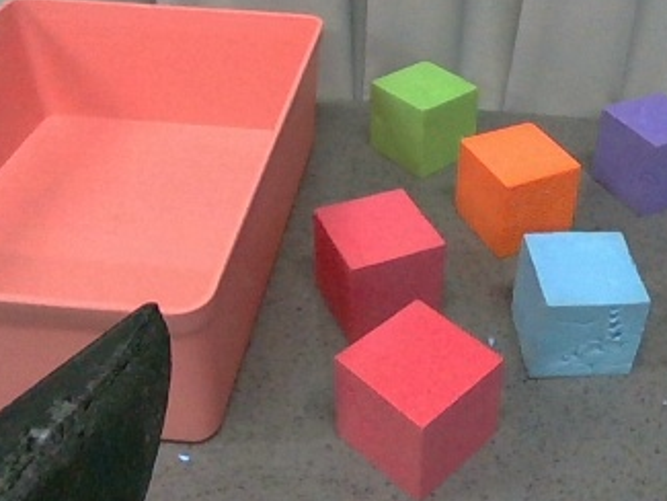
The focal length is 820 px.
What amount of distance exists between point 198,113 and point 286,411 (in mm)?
314

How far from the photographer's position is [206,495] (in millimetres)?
406

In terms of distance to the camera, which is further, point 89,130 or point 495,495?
point 89,130

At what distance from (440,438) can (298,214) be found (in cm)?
24.6

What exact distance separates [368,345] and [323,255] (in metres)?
0.100

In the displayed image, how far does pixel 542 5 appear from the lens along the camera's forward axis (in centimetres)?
63.5

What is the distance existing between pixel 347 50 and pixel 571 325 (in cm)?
36.3

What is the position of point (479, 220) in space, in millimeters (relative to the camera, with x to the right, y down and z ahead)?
(100, -20, 556)

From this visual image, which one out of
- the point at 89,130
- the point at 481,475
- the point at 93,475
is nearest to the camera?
the point at 93,475

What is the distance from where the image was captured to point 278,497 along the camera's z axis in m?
0.405

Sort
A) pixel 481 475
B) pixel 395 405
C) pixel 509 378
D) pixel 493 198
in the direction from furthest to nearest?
pixel 493 198 → pixel 509 378 → pixel 481 475 → pixel 395 405

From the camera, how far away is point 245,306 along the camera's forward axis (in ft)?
1.500

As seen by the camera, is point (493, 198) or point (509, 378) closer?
point (509, 378)

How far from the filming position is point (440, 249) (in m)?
0.463

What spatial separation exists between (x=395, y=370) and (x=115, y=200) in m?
0.295

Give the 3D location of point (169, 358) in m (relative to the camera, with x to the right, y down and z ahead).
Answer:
(-0.020, 0.013, 0.107)

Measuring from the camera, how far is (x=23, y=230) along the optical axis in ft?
1.888

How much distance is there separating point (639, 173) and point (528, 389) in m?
0.206

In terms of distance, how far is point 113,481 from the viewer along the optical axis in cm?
9.0

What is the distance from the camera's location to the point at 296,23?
2.020 ft

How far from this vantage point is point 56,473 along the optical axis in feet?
0.259

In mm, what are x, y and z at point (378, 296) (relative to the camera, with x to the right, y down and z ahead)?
(26, 26, 467)

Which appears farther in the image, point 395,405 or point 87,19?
point 87,19
